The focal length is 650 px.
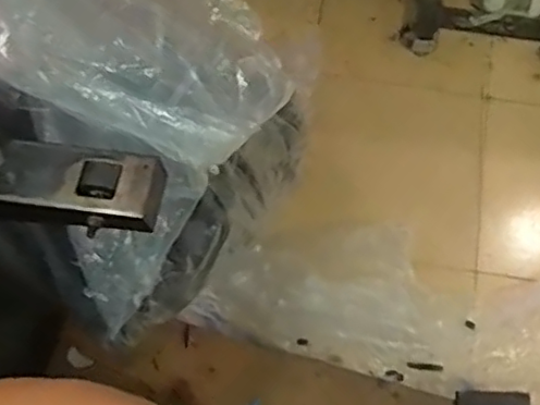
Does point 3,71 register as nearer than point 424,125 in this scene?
Yes

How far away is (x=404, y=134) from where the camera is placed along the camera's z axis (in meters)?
1.73

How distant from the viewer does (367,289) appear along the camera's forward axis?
4.829 feet

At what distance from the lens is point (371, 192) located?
1657 mm

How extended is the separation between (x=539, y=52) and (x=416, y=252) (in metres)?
0.73

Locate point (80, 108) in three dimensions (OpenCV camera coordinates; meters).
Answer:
(-0.174, -0.088, 0.632)

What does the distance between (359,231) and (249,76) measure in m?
0.81

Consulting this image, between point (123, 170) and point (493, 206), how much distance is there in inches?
49.17

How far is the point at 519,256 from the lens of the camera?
62.02 inches

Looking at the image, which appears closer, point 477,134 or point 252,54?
point 252,54

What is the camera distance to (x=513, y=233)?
1606 millimetres

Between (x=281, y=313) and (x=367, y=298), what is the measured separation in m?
0.20

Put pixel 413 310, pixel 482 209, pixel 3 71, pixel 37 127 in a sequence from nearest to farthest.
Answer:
pixel 3 71 → pixel 37 127 → pixel 413 310 → pixel 482 209

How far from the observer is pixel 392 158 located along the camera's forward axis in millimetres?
1704

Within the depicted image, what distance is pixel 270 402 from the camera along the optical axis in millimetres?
1326

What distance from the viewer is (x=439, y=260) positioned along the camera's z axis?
1.52m

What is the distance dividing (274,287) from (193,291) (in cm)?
49.0

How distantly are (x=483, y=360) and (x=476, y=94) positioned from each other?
730 millimetres

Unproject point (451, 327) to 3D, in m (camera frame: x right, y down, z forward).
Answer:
(0.418, 0.286, 1.472)

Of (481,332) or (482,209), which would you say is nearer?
(481,332)

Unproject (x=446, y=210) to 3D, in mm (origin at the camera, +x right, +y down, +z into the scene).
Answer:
(453, 21, 1627)

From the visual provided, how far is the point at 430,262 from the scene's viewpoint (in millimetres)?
1508

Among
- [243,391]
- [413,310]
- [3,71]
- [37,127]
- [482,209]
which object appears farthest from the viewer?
[482,209]
